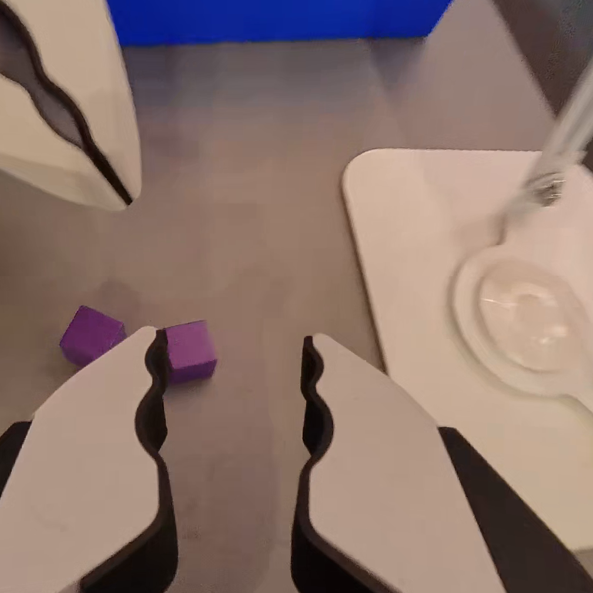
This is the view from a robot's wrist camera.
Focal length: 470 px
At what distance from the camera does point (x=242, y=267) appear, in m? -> 0.248 m.
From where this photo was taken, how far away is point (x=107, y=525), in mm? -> 65 mm.
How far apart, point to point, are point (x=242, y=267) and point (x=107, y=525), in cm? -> 18.9 cm.
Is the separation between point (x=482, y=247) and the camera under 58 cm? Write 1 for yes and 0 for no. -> 1
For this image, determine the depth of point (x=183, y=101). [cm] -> 29.0 cm.
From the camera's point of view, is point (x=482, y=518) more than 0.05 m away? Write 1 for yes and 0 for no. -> 1
